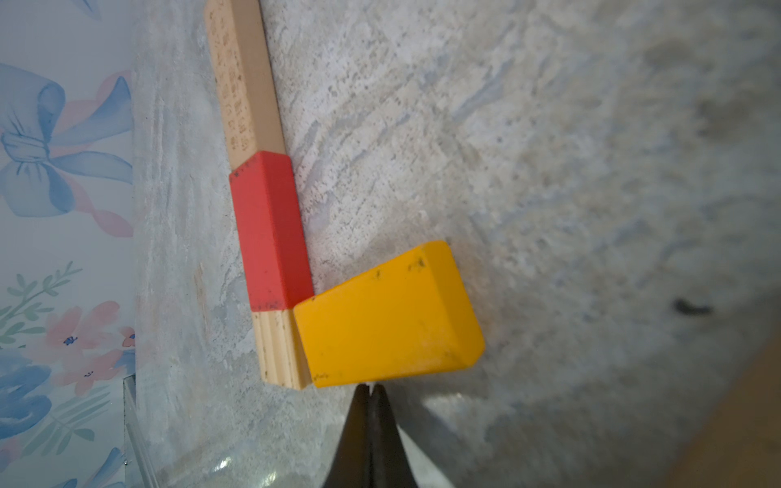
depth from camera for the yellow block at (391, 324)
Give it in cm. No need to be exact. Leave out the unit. 7
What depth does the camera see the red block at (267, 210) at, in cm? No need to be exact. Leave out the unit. 11
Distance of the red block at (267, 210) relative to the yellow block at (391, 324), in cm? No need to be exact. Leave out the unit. 7
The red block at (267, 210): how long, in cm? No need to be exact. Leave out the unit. 6
